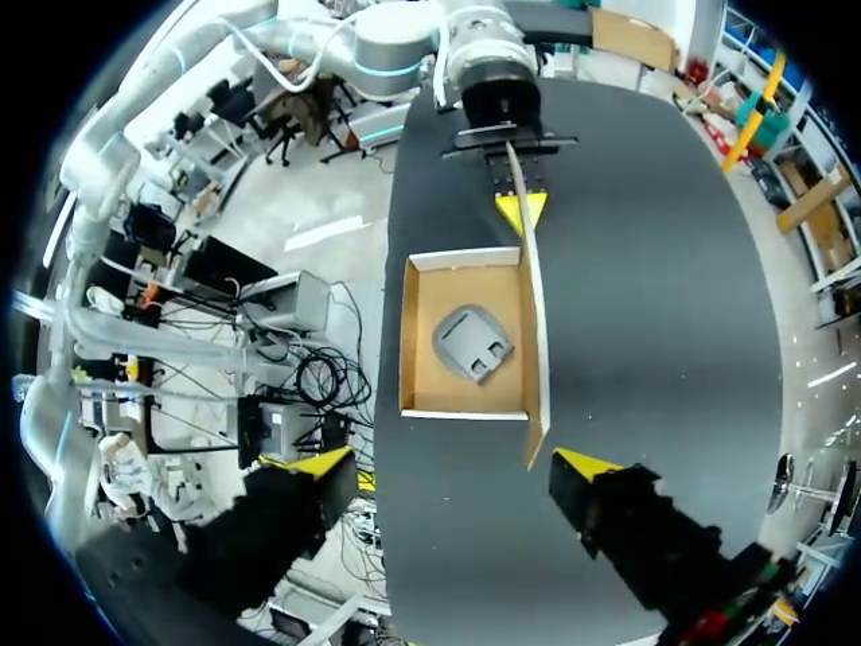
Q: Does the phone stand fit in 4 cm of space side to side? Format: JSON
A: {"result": false}
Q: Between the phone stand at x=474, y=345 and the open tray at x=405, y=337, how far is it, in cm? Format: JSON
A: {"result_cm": 8.4}
